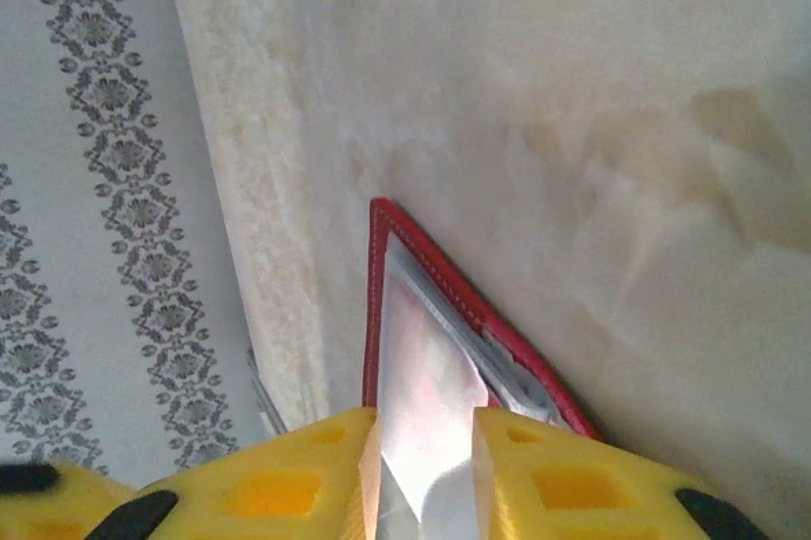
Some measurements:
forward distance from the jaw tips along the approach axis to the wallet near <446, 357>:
0.043 metres.
